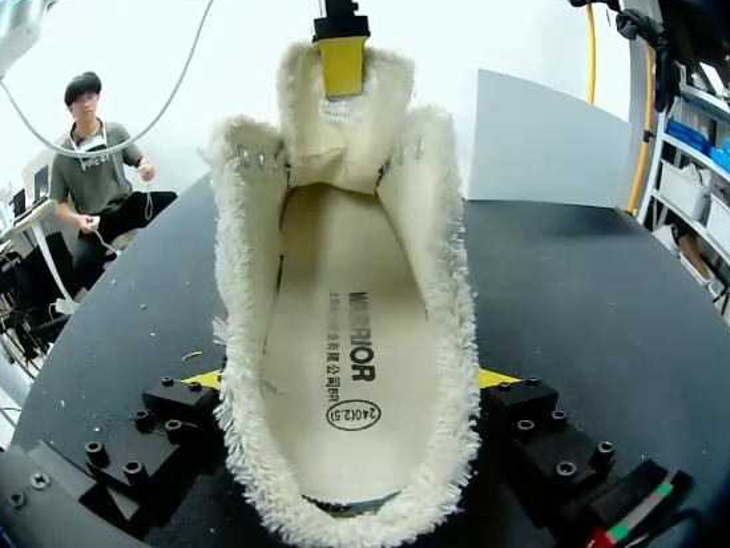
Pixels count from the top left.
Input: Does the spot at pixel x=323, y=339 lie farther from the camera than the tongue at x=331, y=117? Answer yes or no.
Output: no
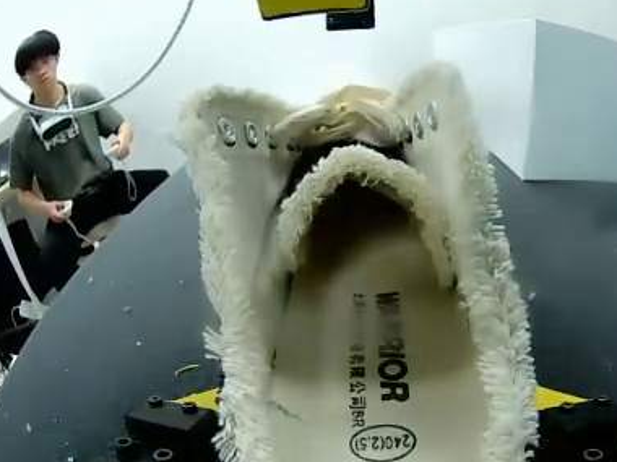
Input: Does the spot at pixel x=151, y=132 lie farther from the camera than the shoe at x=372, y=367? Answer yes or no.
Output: yes
